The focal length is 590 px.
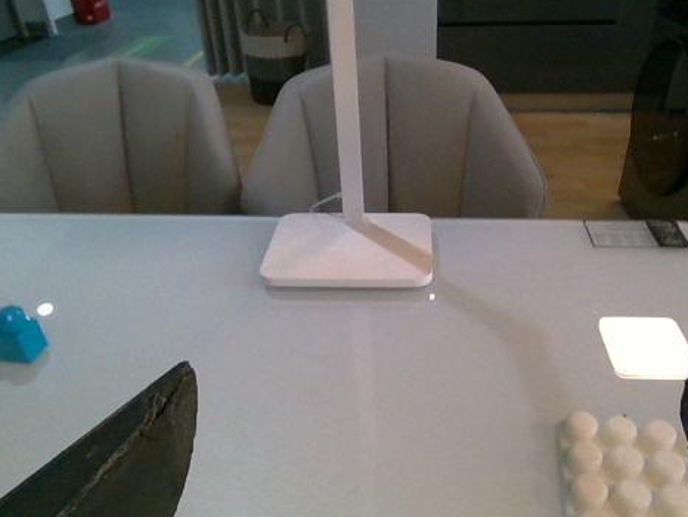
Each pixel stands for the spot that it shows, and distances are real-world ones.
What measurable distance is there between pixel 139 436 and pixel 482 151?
96.5 cm

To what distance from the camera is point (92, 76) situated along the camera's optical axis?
1.081 m

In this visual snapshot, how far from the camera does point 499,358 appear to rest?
2.062 ft

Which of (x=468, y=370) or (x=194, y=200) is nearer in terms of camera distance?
(x=468, y=370)

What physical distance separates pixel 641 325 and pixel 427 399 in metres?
0.279

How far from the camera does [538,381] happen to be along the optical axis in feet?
1.950

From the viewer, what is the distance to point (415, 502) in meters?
0.487

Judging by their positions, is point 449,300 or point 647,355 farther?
point 449,300

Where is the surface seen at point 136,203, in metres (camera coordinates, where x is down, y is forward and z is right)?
(-0.104, 1.136, -0.388)

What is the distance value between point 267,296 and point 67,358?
0.231 metres

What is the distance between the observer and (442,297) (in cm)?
72.5

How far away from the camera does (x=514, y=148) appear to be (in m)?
0.961

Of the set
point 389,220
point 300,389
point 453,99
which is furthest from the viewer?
point 453,99

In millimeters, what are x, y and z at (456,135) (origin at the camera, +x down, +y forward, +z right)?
(-213, 1002, 195)

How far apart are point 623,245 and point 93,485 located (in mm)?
843

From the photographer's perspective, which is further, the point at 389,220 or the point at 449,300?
the point at 389,220

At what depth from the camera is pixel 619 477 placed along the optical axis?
1.551 ft

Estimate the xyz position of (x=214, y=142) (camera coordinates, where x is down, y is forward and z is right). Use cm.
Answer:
(-20.3, 104.6, -22.4)

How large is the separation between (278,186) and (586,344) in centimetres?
56.4

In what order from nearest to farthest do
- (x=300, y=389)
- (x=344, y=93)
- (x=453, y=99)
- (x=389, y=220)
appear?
(x=300, y=389) < (x=344, y=93) < (x=389, y=220) < (x=453, y=99)

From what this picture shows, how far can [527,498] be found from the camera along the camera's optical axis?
47.9 centimetres

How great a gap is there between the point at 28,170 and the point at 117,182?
143mm

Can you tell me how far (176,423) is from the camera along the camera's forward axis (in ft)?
0.304
